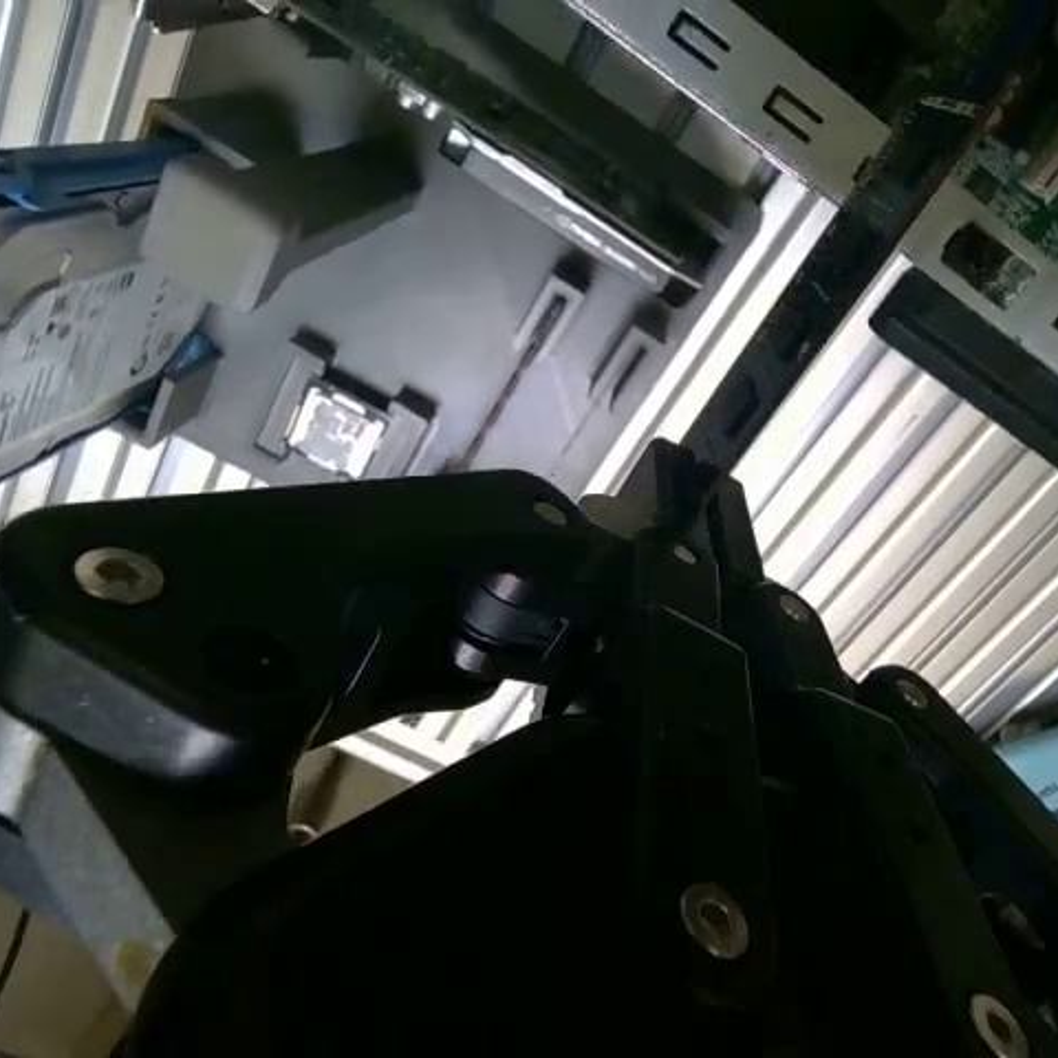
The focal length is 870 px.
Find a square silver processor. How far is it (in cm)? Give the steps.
Pixel: (336, 430)
Edge pixels: (297, 412), (375, 451)
Size in the image = √((375 − 297)² + (451 − 412)²) = 87 px
Actual size ≈ 3.6 cm
Distance from the camera = focal length × actual size ÷ size in the image = 870 × 3.6 ÷ 87 = 36.0 cm
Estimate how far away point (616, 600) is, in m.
0.110
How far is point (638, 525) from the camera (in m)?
0.131
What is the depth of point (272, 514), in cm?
8.7
